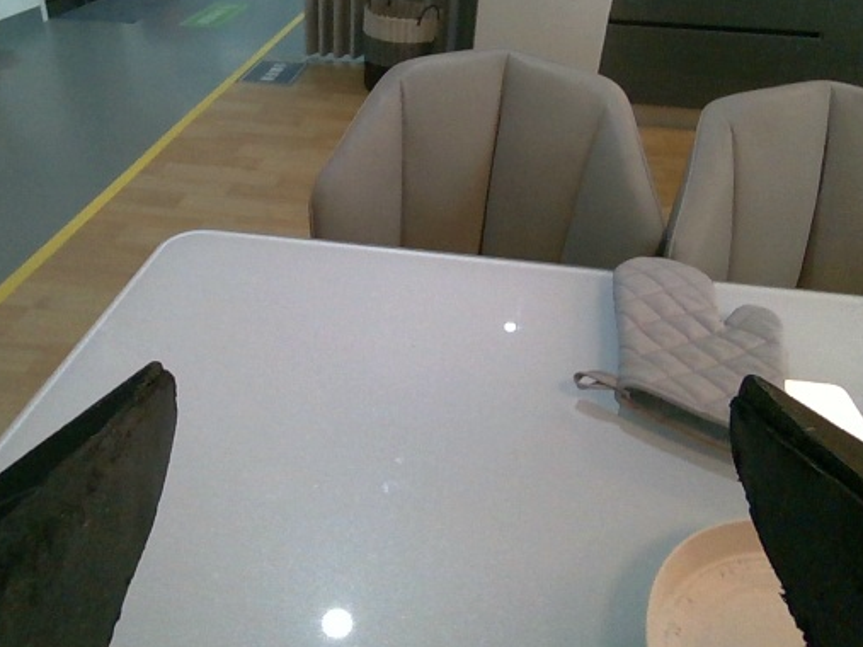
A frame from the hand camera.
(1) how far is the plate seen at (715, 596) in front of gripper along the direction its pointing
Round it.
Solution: ~7 inches
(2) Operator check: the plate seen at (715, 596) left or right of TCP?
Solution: right
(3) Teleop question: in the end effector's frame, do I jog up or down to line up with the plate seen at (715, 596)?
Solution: down
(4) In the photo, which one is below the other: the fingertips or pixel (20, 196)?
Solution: the fingertips
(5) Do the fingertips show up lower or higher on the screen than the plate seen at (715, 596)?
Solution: higher
